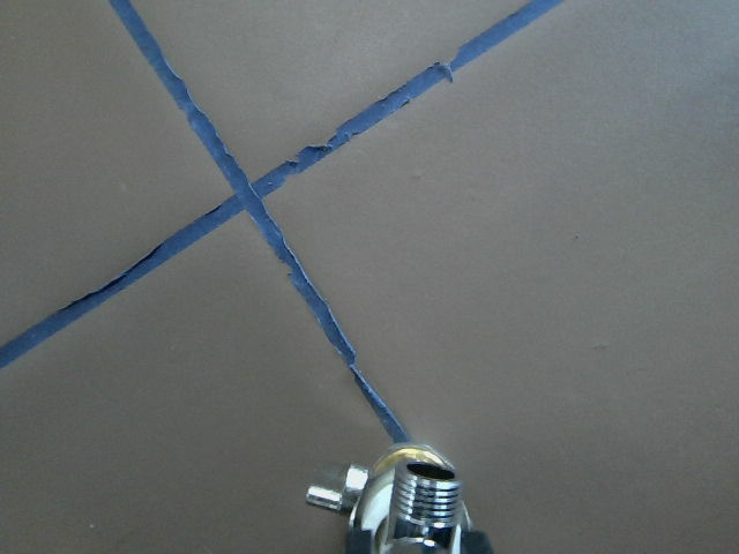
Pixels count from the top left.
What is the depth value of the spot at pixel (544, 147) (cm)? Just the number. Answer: 28.2
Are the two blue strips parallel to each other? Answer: No, they cross each other.
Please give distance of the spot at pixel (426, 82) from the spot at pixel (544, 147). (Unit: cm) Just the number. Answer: 7.2
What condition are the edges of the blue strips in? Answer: The edges are ragged and torn in places.
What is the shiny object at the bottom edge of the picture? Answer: A threaded metal fitting
